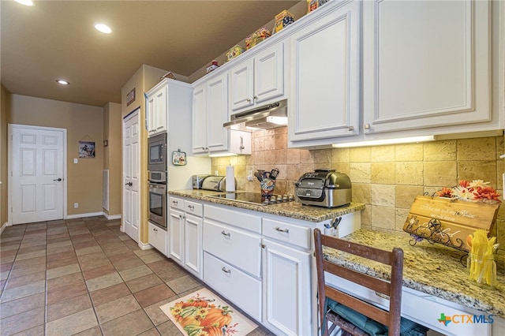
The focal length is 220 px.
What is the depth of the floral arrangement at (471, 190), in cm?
107.7
